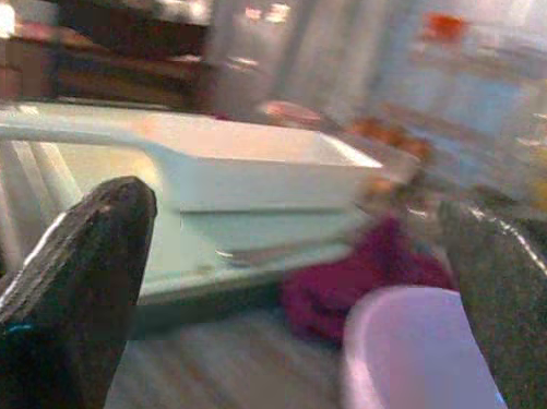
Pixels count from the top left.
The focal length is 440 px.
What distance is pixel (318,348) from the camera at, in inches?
10 in
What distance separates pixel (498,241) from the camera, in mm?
80 mm
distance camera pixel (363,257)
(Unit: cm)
31 cm
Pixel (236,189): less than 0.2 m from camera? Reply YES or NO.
NO
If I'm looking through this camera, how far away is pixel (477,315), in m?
0.09 m
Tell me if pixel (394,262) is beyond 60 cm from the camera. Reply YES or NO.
NO
